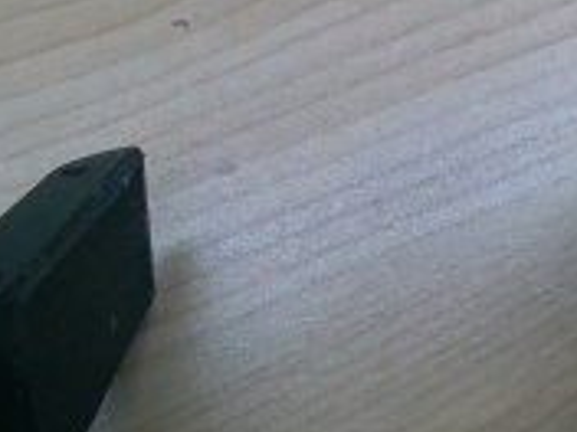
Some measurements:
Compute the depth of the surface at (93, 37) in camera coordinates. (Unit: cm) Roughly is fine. 13
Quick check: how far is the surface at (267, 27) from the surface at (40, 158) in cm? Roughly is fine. 4
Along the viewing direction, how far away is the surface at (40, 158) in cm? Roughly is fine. 12
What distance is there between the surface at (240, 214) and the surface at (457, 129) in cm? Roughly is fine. 4
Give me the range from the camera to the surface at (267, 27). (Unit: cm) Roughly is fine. 13
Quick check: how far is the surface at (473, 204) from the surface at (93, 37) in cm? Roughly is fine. 7
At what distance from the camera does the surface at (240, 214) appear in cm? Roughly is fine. 11
